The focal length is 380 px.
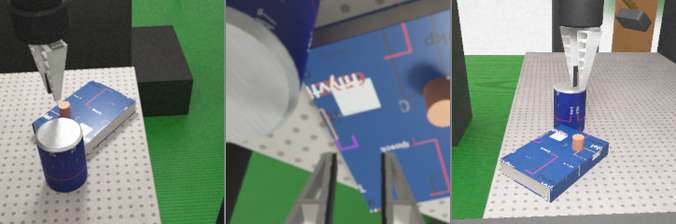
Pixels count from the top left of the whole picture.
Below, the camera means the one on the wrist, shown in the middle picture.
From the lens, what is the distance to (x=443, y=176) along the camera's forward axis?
318 millimetres

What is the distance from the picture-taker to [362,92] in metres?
0.27

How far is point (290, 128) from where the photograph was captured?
1.089 feet

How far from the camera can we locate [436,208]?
15.55 inches

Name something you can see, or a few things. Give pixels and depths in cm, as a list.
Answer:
- can [228,39]: 15.1 cm
- book [386,95]: 26.6 cm
- cap [441,102]: 23.6 cm

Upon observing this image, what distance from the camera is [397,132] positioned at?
0.29 metres
